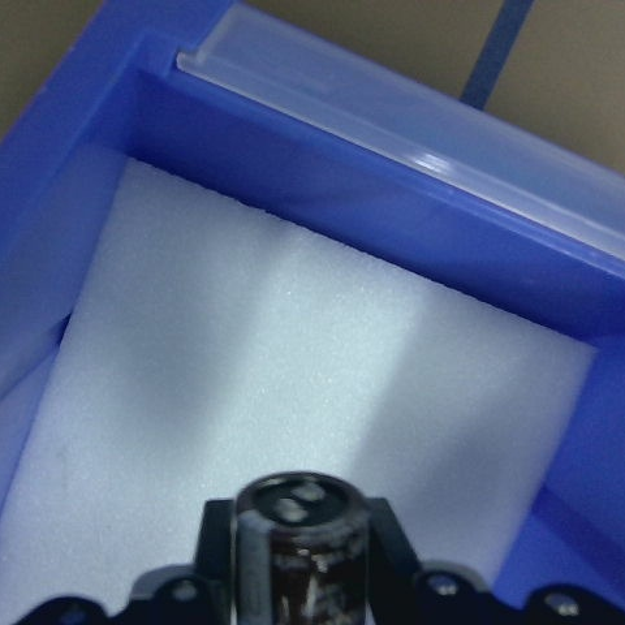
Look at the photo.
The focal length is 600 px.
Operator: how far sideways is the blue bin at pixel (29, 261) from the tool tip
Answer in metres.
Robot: 0.065 m to the left
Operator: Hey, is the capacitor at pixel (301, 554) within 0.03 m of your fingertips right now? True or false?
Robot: false
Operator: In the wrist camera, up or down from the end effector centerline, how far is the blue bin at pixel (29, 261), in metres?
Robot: 0.073 m up
